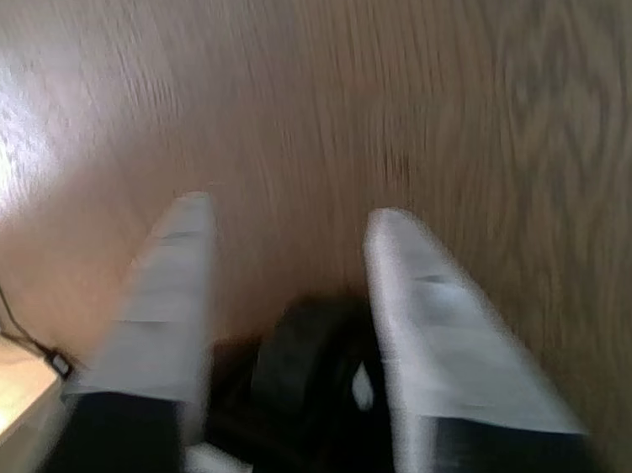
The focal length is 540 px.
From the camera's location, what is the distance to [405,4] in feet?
1.09

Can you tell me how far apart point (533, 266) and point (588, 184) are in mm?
78

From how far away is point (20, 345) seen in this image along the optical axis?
123.3 centimetres

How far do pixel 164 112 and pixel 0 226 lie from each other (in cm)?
55.6

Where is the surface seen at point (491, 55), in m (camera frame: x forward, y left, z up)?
(0.329, -0.099, 0.104)

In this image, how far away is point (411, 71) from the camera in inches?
14.07

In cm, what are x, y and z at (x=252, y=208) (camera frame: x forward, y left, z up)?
(51.5, 6.1, 2.7)

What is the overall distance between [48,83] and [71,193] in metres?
0.16

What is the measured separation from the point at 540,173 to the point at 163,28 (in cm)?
30.1

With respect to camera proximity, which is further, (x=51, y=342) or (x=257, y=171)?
(x=51, y=342)

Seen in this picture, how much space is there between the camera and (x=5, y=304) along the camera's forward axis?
3.769ft

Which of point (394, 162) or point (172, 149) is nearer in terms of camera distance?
point (394, 162)

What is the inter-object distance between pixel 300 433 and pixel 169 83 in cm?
33.4

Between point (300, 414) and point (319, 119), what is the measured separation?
25.9cm

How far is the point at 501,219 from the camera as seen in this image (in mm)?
395

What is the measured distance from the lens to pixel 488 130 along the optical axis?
35.9 centimetres

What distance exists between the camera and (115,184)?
0.61m

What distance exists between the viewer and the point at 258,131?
0.45m

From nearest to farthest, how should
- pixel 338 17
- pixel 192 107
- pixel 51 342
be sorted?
pixel 338 17 → pixel 192 107 → pixel 51 342

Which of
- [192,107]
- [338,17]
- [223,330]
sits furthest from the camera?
[223,330]

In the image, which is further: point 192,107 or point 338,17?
point 192,107

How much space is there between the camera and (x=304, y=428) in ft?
1.60

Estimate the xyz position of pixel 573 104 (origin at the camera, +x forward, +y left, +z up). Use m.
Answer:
(0.326, -0.143, 0.074)
